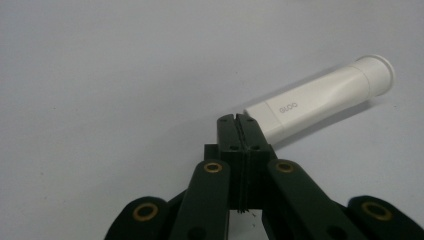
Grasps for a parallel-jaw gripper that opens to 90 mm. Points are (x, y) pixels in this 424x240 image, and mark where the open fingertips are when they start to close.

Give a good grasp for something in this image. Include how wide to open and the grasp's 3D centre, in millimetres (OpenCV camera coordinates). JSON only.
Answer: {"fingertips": [[291, 82], [337, 136]], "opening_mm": 43, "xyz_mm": [61, -7, 131]}

